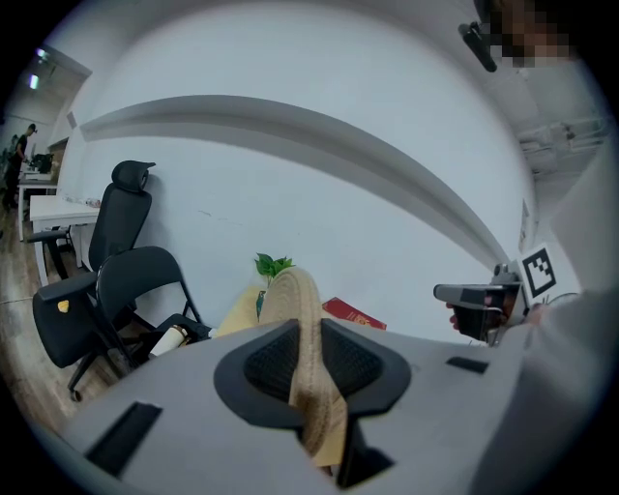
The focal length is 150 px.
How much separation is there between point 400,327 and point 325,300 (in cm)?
58.0

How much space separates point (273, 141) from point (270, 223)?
0.388 meters

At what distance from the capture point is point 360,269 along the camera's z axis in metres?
0.703

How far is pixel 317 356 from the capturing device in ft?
0.321

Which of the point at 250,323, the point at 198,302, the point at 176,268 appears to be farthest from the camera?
the point at 198,302

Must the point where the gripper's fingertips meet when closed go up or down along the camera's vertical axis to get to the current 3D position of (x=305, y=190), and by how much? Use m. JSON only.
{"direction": "up", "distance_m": 0.306}

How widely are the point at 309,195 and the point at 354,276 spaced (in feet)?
1.474

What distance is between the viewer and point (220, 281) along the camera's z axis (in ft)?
2.152

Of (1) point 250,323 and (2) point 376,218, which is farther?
(2) point 376,218

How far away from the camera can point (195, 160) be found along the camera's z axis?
1.820 feet

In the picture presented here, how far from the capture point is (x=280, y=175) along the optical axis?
60.6cm

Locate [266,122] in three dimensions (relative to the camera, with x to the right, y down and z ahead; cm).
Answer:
(-20.8, -59.5, 55.1)

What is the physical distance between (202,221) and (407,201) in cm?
104.3

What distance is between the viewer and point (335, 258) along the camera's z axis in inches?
26.92

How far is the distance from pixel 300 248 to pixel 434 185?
0.744 metres

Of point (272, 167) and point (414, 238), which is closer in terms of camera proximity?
point (272, 167)

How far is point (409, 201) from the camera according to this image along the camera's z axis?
0.674 m

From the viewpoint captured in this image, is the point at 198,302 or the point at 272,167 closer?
the point at 272,167

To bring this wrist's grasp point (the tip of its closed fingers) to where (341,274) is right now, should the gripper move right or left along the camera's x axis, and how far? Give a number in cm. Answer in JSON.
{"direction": "right", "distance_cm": 14.7}

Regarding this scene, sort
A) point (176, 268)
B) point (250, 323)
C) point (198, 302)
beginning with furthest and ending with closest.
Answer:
point (198, 302)
point (176, 268)
point (250, 323)

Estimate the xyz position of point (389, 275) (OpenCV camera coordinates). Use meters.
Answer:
(0.426, 0.150, 0.724)

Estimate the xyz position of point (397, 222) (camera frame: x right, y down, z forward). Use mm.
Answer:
(454, -128, 686)

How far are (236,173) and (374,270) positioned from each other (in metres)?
0.821

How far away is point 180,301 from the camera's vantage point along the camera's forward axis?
2.119ft

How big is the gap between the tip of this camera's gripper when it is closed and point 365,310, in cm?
76.1

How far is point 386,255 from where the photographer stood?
706mm

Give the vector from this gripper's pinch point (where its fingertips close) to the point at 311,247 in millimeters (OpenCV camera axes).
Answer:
(-1, -51, 557)
